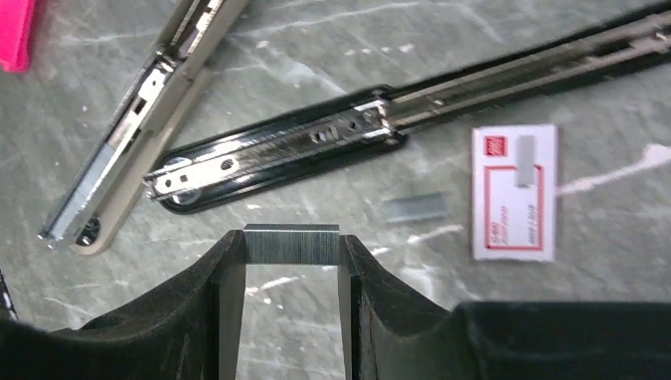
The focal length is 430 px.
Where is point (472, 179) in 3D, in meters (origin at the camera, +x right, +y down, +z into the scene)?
(0.073, -0.006, 0.236)

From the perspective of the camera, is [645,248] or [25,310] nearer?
[645,248]

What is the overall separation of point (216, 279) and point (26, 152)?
0.895ft

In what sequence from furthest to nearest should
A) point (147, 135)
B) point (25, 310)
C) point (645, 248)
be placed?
point (25, 310) > point (147, 135) > point (645, 248)

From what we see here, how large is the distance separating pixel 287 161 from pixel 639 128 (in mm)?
177

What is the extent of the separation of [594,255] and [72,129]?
12.78 inches

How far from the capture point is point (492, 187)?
8.83 inches

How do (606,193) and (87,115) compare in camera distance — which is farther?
(87,115)

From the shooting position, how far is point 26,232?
29.6 cm

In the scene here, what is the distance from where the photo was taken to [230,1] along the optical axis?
23.0cm

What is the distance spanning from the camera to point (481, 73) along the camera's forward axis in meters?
0.205

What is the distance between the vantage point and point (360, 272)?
0.102 meters

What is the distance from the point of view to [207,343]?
8.8 centimetres

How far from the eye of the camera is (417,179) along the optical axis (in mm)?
242

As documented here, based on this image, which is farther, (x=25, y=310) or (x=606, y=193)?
(x=25, y=310)

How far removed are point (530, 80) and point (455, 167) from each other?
0.190ft

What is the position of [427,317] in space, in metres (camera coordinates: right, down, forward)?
(0.016, 0.022, 0.075)

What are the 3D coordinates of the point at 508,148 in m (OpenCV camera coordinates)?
(0.086, -0.021, 0.220)

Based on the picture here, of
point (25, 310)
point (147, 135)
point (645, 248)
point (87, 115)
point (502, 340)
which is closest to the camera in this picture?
point (502, 340)

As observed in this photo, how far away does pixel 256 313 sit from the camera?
268 millimetres

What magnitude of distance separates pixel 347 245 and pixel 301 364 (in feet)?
0.548

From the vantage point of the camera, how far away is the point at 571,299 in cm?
23.3

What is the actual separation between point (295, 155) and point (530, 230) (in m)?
0.125
